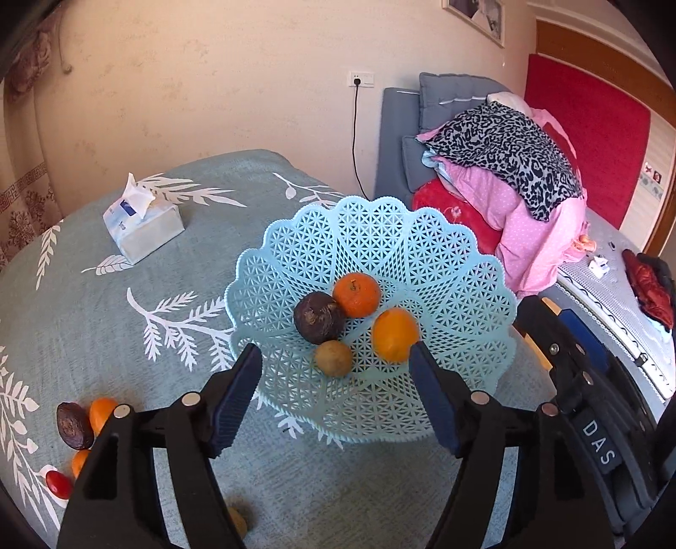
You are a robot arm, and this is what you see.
The surface at (379, 491) sits 12 centimeters from the camera.
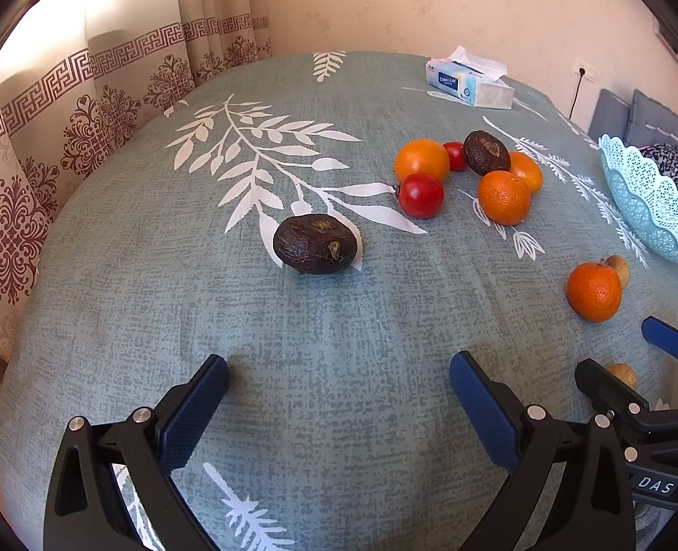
The surface at (356, 372) sits 11 centimeters from the camera.
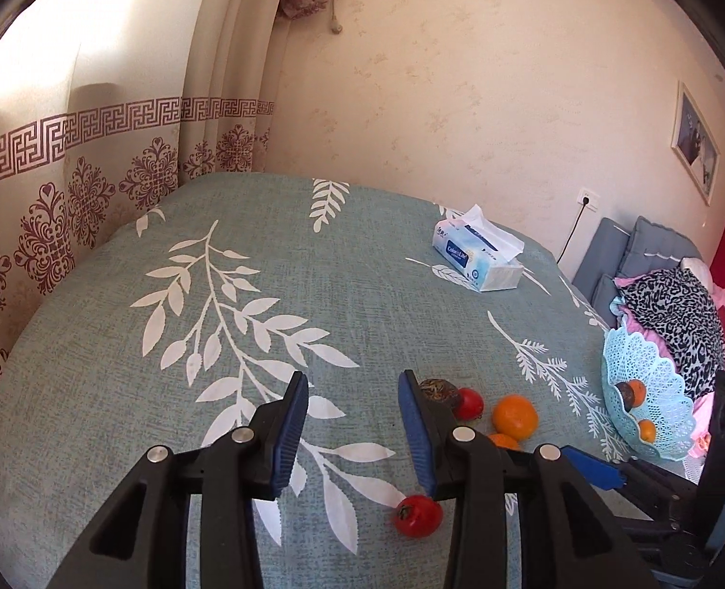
The surface at (406, 178) sits 111 centimeters from the camera.
